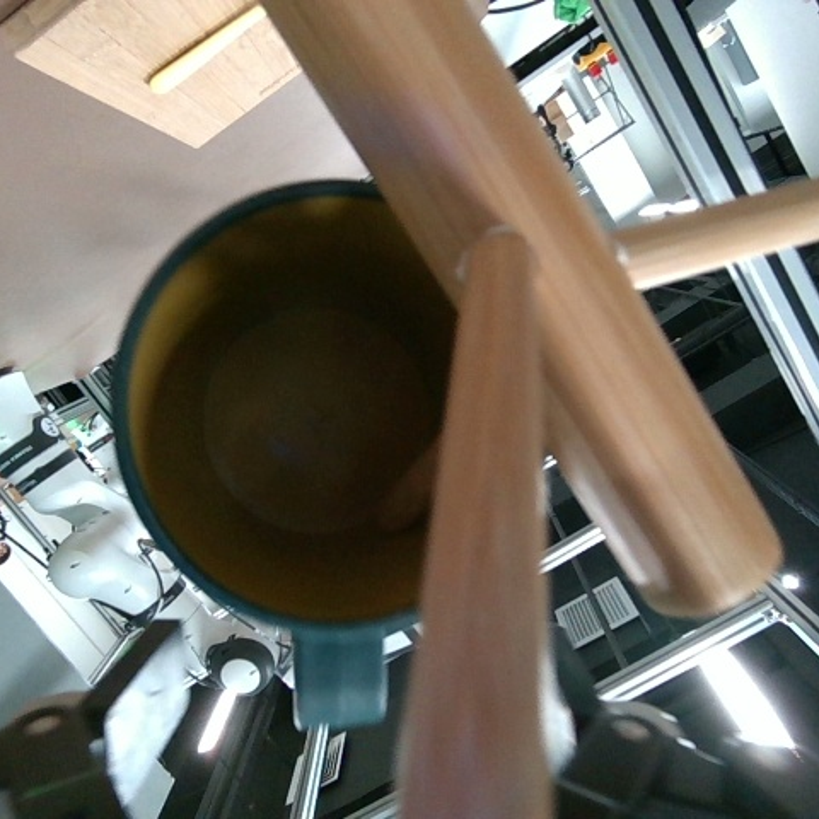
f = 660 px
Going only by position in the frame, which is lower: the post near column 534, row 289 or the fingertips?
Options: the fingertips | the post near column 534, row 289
the fingertips
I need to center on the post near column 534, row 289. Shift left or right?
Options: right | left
right
